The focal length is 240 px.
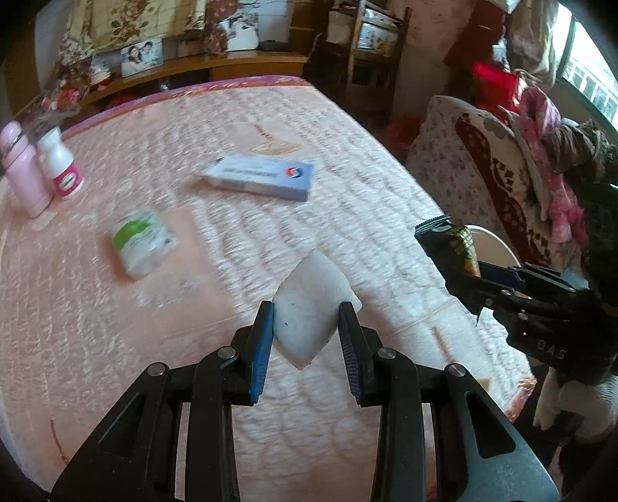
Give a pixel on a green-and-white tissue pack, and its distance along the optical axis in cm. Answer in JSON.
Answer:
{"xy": [143, 239], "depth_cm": 17.1}

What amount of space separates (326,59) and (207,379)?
62.32 inches

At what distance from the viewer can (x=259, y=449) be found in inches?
4.62

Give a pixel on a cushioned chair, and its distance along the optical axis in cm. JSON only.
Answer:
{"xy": [483, 174], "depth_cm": 57.0}

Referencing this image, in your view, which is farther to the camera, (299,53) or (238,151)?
(299,53)

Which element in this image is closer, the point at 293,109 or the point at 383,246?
the point at 383,246

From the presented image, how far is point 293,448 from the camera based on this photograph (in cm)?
12.1

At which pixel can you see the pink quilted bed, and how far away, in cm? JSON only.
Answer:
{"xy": [193, 116], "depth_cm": 35.0}

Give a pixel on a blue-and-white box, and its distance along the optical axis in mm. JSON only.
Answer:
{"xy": [263, 178], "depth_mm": 237}

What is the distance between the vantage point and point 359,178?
0.290 m

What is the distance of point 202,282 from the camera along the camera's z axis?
0.183 metres

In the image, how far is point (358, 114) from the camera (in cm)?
121.0

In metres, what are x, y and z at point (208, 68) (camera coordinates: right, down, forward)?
(-0.514, -0.976, 0.906)

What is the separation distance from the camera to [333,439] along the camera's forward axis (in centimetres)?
12.7

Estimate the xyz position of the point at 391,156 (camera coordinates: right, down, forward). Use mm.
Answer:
(137, -152, 342)

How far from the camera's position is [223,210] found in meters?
0.230

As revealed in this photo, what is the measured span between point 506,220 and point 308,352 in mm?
732

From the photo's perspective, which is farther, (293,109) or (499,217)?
(499,217)

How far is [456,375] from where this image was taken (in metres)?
0.060

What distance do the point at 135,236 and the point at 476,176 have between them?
2.850 feet

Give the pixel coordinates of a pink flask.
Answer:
[21,170]

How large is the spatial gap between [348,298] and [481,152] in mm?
770

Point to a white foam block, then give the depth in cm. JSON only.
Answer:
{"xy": [309, 309], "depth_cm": 11.3}
